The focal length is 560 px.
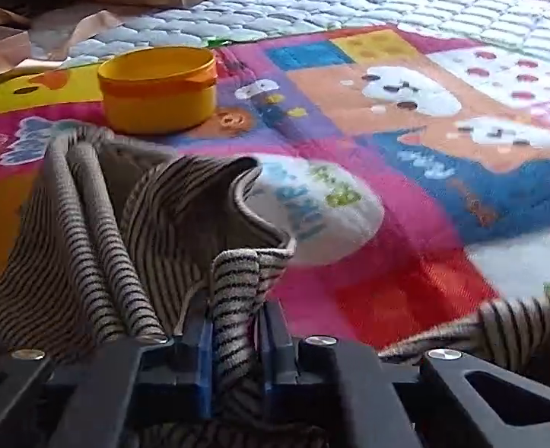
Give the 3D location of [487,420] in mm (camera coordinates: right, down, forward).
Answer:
(29, 27, 69)

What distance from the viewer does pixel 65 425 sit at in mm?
68

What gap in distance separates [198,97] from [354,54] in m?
0.277

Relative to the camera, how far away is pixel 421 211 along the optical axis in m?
0.380

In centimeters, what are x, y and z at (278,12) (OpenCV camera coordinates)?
(0.9, -36.8, 94.5)

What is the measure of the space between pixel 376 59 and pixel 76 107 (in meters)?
0.384

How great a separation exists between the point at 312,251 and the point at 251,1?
82.0 centimetres

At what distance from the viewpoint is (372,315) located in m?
0.326

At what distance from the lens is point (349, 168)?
44.8 cm

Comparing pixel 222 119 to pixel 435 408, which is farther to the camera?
pixel 222 119

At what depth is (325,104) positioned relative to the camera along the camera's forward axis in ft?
1.941

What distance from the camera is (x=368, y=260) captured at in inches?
13.90

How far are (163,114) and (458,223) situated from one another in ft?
0.992

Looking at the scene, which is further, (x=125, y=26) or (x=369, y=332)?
(x=125, y=26)

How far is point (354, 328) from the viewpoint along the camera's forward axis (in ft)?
1.045

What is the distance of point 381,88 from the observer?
2.048ft

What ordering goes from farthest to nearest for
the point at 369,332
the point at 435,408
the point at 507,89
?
the point at 507,89, the point at 369,332, the point at 435,408

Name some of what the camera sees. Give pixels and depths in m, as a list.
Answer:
- yellow-orange plastic bowl (159, 91): 0.520 m
- colourful cartoon play mat (494, 152): 0.470 m
